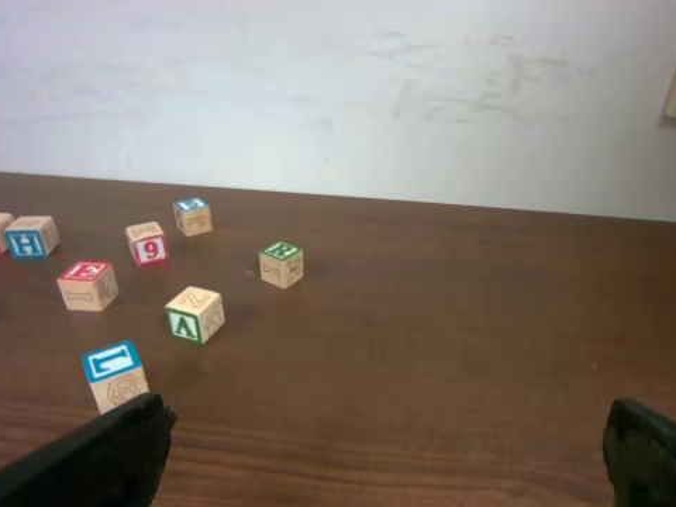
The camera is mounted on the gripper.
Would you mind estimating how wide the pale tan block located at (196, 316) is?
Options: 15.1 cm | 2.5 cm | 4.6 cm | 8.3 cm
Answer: 4.6 cm
